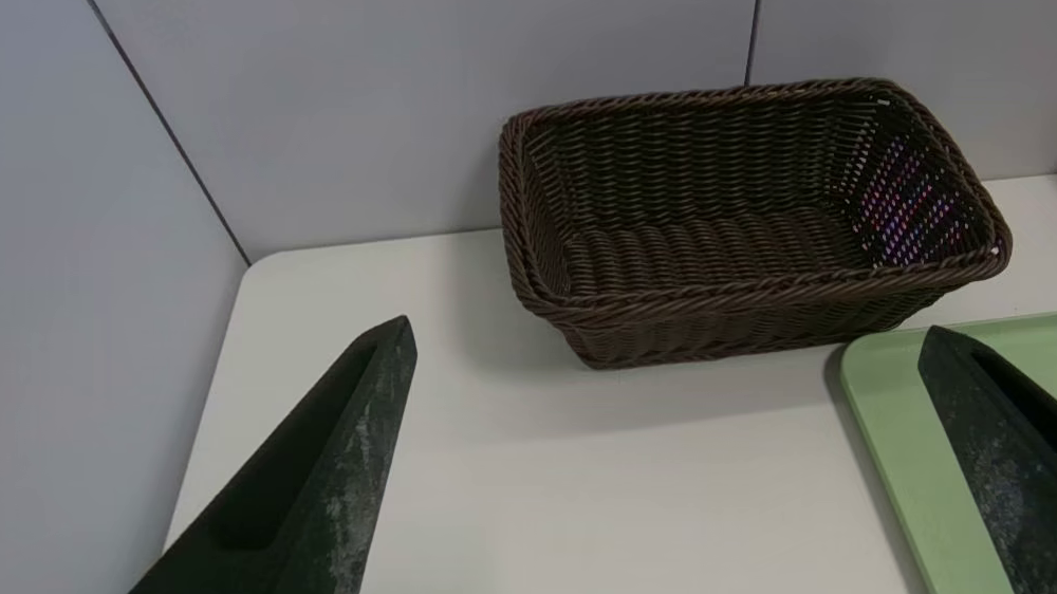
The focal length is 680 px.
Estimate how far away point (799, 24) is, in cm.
46.4
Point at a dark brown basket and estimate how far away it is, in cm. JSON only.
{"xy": [747, 219], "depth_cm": 54.9}
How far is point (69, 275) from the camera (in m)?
0.356
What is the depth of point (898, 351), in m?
0.471
